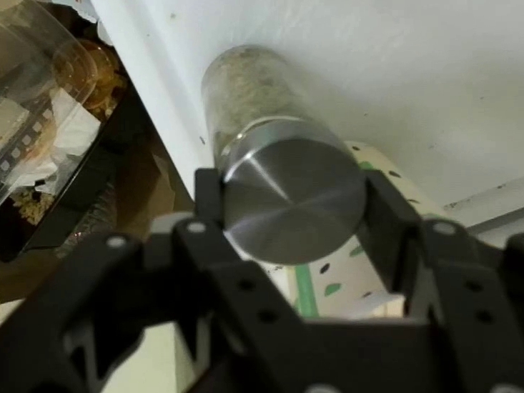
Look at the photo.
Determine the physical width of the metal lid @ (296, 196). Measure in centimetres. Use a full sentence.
To fit around the metal lid @ (296, 196), the fingers should spread 4.1 cm.

